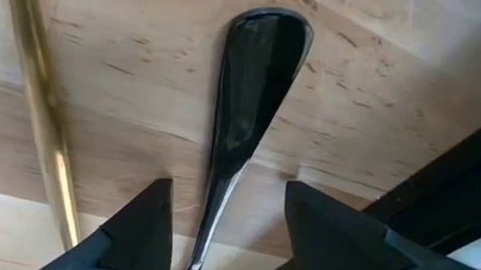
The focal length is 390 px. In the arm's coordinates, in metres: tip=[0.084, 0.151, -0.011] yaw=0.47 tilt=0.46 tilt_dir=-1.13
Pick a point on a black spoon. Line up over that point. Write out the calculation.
Black spoon: at (249, 118)
Where the gripper would land: (239, 187)
Offset right in the image ≈ 0.001 m
Offset up in the image ≈ 0.028 m
Image right, in the arm's axes = (cos(yaw), sin(yaw)) = (cos(0.47), sin(0.47)) = (0.892, 0.453)
Image up, in the arm's axes = (-sin(yaw), cos(yaw)) = (-0.453, 0.892)
Move = offset right × image right + offset up × image up = 0.001 × (0.892, 0.453) + 0.028 × (-0.453, 0.892) = (-0.012, 0.025) m
Target = tip + move = (0.084, 0.151) + (-0.012, 0.025) = (0.072, 0.176) m
Distance to move = √((-0.012)² + 0.025²) = 0.028 m
Lined up to begin with (within 0.02 m)? 0.028 ≥ 0.02, so no
